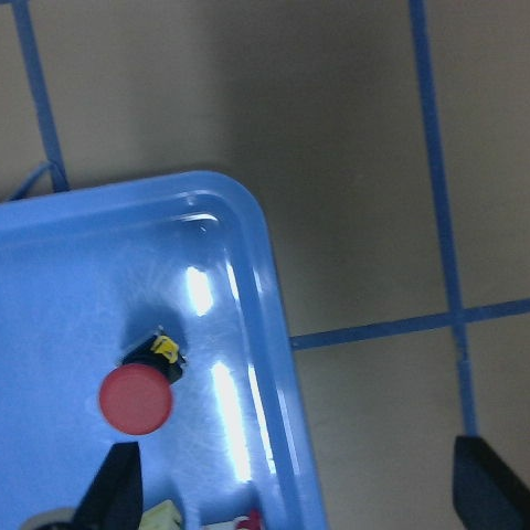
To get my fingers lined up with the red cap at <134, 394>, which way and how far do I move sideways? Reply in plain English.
The arm's lateral step to align the jaws with the red cap at <134, 394> is 7.6cm left.
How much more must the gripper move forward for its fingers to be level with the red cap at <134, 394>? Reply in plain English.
Looking down the gripper's axis, the fingertips are behind the red cap at <134, 394> by 10.7cm.
